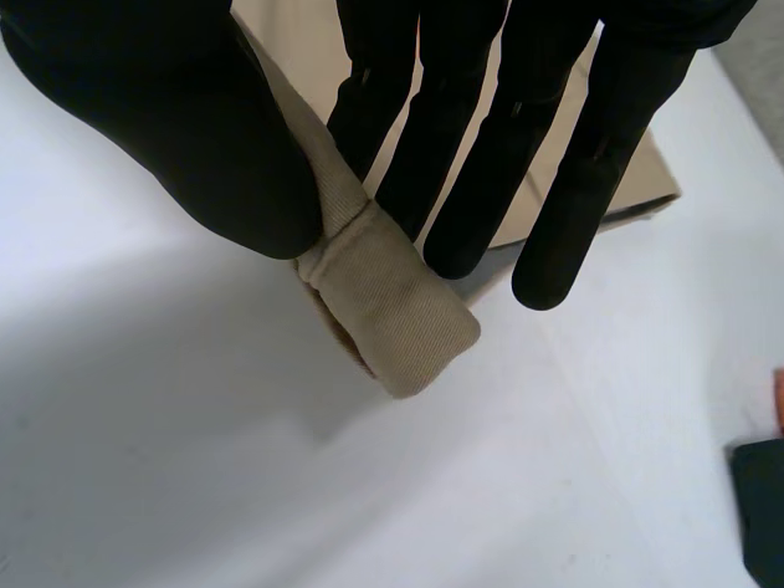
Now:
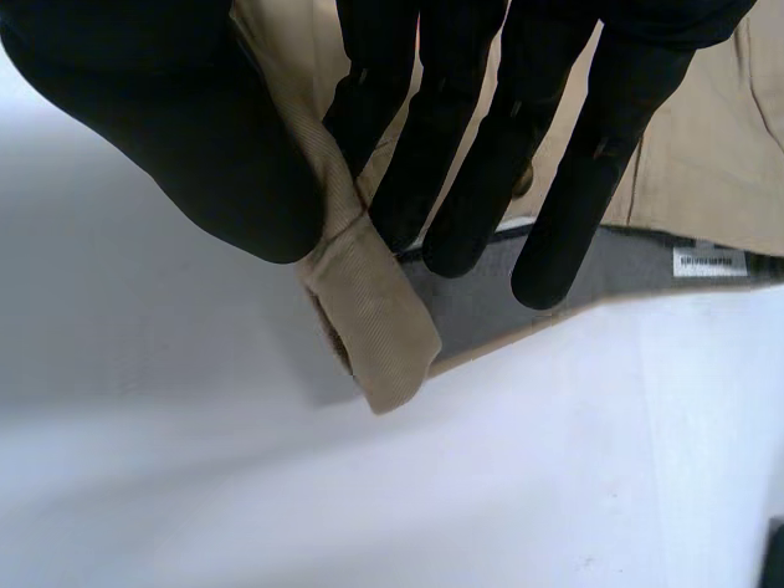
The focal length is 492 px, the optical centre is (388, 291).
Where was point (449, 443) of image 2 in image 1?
[383, 497]
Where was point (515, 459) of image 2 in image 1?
[457, 487]
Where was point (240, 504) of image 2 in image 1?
out of view
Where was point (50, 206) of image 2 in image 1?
out of view
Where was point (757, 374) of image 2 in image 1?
[660, 320]
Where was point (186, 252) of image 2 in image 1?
[30, 403]
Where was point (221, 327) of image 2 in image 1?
[92, 467]
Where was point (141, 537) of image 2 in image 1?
out of view
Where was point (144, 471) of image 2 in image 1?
out of view
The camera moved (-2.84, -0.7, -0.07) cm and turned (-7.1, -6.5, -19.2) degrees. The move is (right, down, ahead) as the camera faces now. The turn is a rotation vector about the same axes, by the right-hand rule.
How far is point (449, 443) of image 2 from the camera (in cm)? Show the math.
Same point in image 1: (383, 497)
Lens distortion: small
Corrected for the turn = (383, 497) rotated by (7.1, 6.5, 19.2) degrees = (382, 426)
Disparity in x = 382 − 449 = -67 px
Pixels from centre = 382 − 388 = -6 px
Depth = (focal length × move right − pixels from centre × move ahead) / disparity = (492 × (-2.84) − (-6) × (-0.07)) / (-67) = (-1397.28 − 0.42) / (-67) = -1397.7 / (-67) = 20.9 cm
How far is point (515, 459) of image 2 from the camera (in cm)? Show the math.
Same point in image 1: (457, 487)
Lens distortion: small
Corrected for the turn = (457, 487) rotated by (7.1, 6.5, 19.2) degrees = (453, 443)
Disparity in x = 453 − 515 = -62 px
Pixels from centre = 453 − 388 = 65 px
Depth = (focal length × move right − pixels from centre × move ahead) / disparity = (492 × (-2.84) − 65 × (-0.07)) / (-62) = (-1397.28 − (-4.55)) / (-62) = -1392.73 / (-62) = 22.5 cm
